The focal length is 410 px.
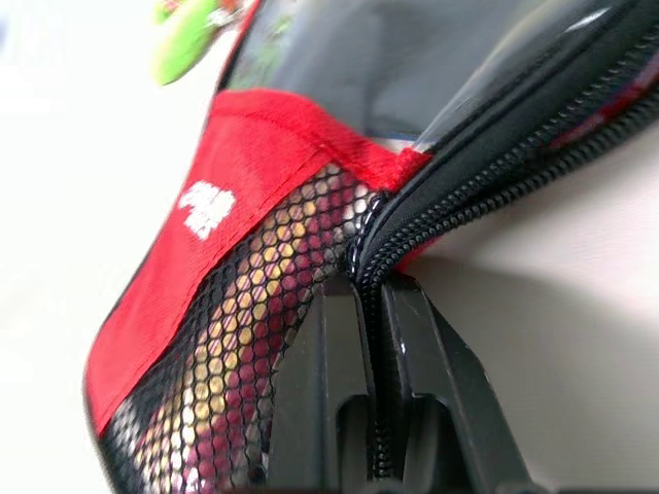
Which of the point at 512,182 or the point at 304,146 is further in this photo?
the point at 304,146

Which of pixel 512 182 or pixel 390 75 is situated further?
pixel 390 75

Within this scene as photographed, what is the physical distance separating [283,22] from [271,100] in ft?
0.18

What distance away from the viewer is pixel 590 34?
0.06 m

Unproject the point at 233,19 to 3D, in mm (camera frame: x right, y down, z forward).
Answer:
(-48, -120, 213)

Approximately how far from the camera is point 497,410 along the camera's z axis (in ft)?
0.20

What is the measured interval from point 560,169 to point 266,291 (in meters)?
0.07

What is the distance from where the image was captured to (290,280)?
0.09 meters

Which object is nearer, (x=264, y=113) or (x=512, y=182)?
(x=512, y=182)

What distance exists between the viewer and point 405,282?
8.3 cm

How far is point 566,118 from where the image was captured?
65mm

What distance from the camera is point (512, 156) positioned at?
68 millimetres

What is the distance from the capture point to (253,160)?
0.347ft

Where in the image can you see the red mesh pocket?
[242,340]

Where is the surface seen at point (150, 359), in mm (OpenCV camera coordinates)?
(-48, 32, 113)

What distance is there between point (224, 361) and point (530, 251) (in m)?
0.07

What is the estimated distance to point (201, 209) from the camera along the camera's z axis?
0.11 m

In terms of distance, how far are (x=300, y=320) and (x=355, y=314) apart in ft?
0.07
